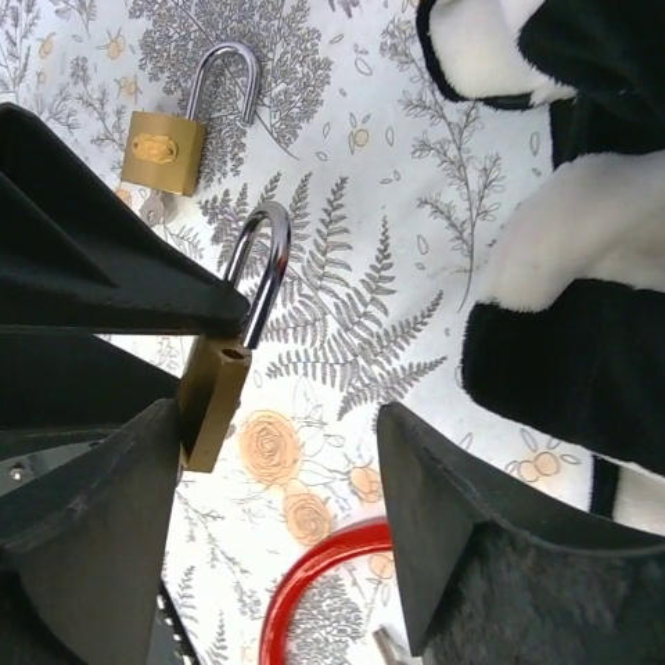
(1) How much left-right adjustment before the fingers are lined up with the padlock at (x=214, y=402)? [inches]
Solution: left: 0.6 in
